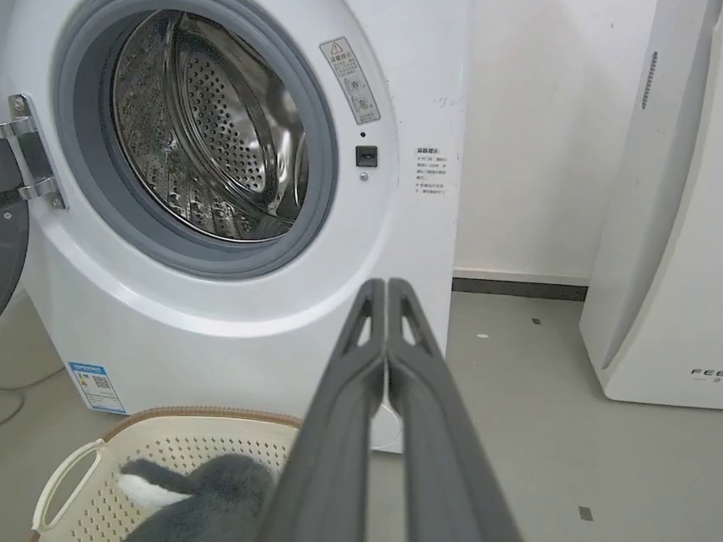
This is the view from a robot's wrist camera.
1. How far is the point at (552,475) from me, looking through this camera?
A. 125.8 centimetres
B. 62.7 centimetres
B
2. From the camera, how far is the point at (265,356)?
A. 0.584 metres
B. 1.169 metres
A
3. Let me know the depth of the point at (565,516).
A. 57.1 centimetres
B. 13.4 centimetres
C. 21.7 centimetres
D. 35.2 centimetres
A
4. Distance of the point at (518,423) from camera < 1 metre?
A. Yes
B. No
A
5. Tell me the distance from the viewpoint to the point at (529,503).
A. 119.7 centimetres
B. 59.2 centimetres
B
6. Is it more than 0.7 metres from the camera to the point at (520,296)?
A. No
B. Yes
B
